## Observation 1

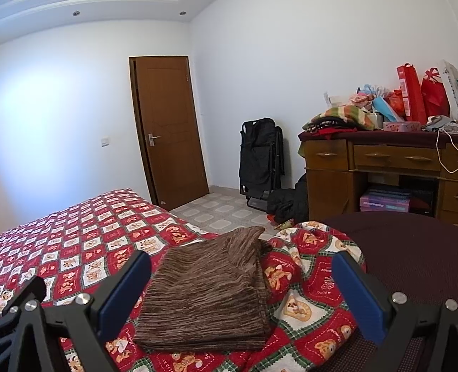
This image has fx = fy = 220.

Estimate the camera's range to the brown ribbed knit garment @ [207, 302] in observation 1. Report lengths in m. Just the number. 0.27
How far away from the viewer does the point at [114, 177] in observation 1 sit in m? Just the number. 2.31
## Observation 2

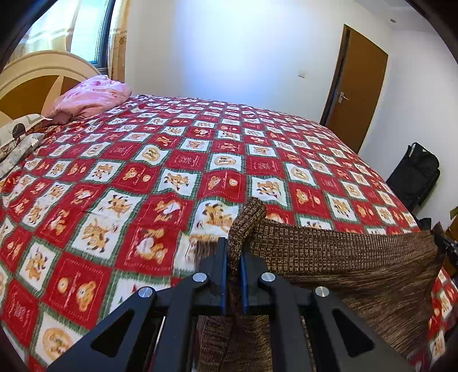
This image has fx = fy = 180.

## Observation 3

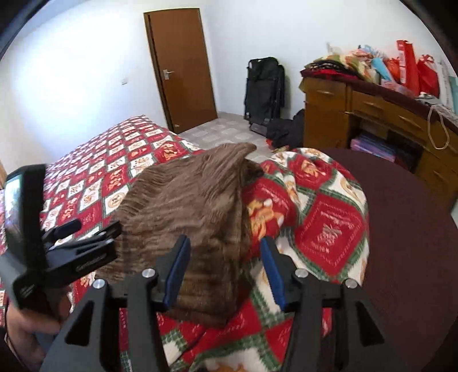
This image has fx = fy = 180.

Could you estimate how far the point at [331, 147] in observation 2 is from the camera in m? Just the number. 0.68
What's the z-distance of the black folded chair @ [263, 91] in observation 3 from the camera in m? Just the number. 1.55
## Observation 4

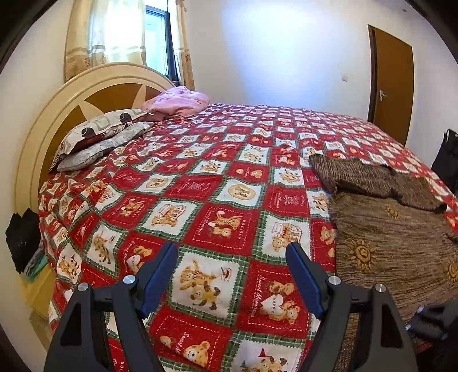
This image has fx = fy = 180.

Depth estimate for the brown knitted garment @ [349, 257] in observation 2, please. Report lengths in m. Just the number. 0.13
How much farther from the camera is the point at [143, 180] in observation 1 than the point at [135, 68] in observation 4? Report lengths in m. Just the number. 1.59
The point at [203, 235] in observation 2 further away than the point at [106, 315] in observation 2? Yes.
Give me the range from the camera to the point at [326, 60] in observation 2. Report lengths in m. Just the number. 1.42
